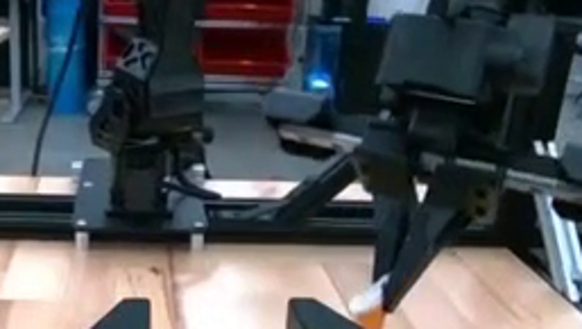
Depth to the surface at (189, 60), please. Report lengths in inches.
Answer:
25.2 inches or so.
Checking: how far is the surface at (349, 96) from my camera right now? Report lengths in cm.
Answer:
It's roughly 391.5 centimetres from the lens.
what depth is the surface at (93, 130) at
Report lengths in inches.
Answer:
It's 25.9 inches away.
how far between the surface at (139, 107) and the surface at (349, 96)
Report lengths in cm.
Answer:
My estimate is 332.4 centimetres.
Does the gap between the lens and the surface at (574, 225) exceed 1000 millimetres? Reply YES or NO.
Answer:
NO
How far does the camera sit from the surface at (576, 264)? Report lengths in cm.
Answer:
Maybe 68.3 centimetres.
